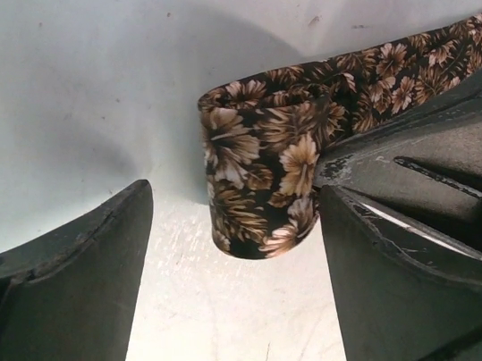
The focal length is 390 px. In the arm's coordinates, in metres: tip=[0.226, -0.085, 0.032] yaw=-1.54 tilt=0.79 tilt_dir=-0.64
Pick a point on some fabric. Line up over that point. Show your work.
Fabric: pixel (276, 115)
Going straight down, the gripper lands at: (232, 193)
Error right in the image ≈ 0.008 m
Error up in the image ≈ 0.033 m
Image right, in the arm's axes = (cos(yaw), sin(yaw)) = (cos(-1.54), sin(-1.54)) = (0.031, -1.000)
Image up, in the arm's axes = (-sin(yaw), cos(yaw)) = (1.000, 0.031)
Move = error right × image right + error up × image up = 0.008 × (0.031, -1.000) + 0.033 × (1.000, 0.031) = (0.033, -0.007) m
Target = tip + move = (0.226, -0.085) + (0.033, -0.007) = (0.259, -0.092) m
Length of the move = √(0.033² + (-0.007)²) = 0.034 m
Lined up before the move (within 0.02 m)? 0.034 ≥ 0.02, so no
